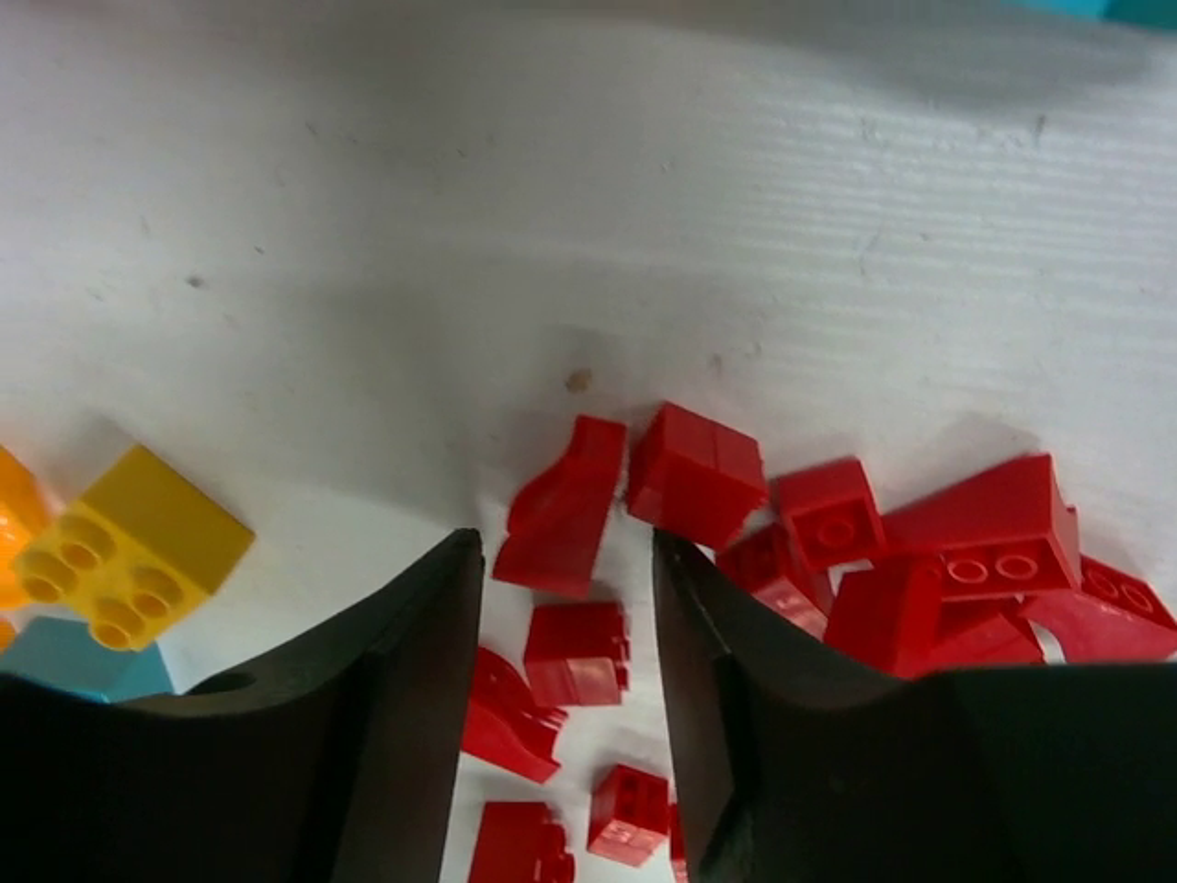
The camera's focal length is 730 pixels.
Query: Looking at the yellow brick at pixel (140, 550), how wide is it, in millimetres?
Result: 35
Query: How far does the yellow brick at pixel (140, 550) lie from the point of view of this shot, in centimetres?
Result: 14.1
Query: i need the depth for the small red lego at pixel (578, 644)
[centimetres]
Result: 15.4
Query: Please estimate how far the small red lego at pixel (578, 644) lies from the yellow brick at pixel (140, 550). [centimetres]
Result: 8.9
